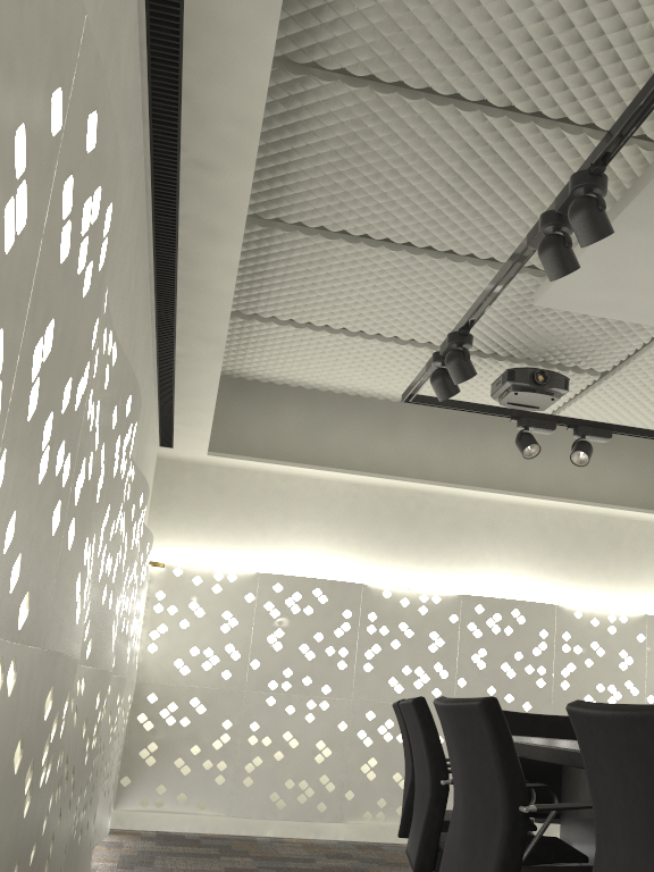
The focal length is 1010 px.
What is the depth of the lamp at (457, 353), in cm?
372.6
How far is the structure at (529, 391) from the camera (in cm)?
507.7
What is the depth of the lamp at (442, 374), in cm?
393.6
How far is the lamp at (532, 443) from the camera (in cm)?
466.4
